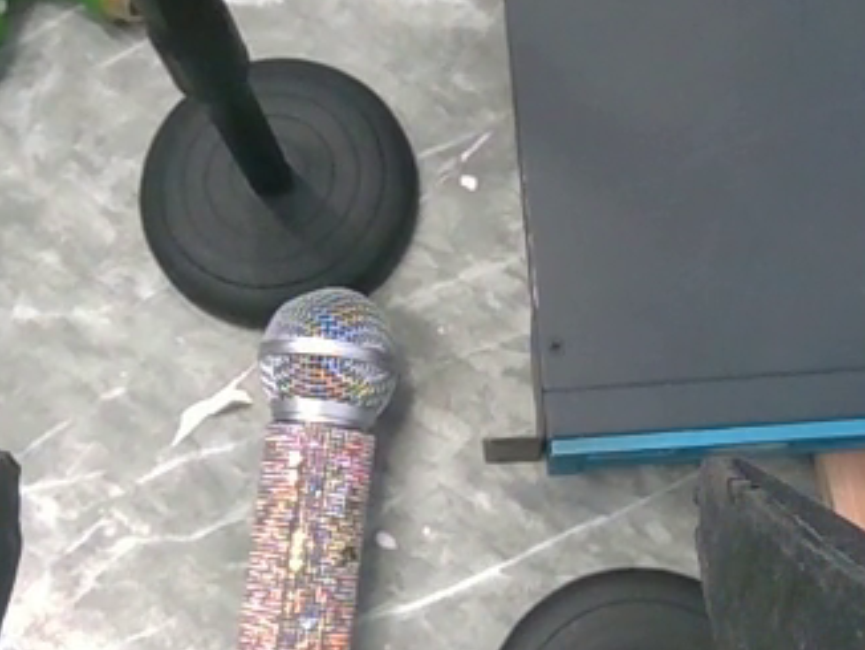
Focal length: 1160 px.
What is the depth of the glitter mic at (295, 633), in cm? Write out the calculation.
Real span: about 3.7 cm
Edge pixels: (240, 627), (351, 640)
Span in pixels = sqrt((351 - 240)^2 + (640 - 627)^2) = 112 px
Depth = focal length * real span / span in pixels = 1160 * 3.7 / 112 = 38.3 cm
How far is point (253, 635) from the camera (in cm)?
38.5
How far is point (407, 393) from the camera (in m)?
0.438
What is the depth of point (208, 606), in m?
0.428
